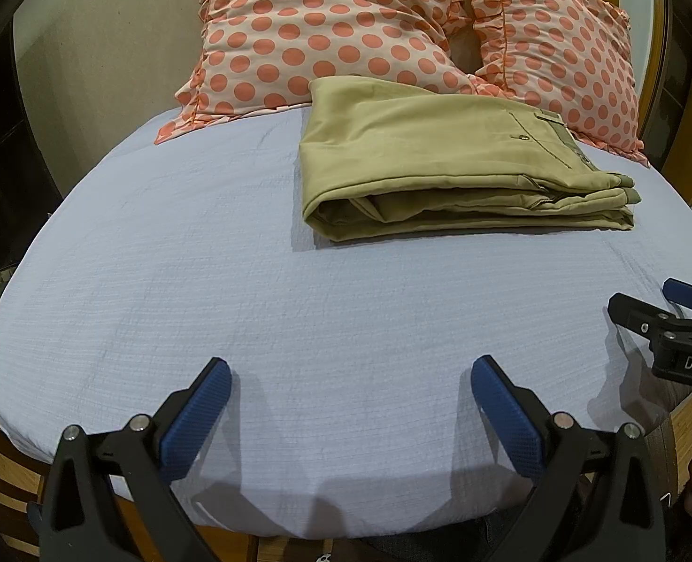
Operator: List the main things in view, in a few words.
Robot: Folded trousers, dotted pillows, sheet, gripper fingers
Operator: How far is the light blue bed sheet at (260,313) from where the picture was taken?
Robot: 12.9 cm.
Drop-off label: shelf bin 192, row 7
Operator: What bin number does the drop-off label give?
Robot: The label gives bin number 192.
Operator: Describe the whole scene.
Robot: A folded garment lies on a smooth, pale sheet, with frilled polka-dot pillows behind it. Dark gripper fingers with blue pads reach in from the bottom of the view, and part of another gripper shows at the right edge.
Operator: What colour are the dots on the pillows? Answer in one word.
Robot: Orange
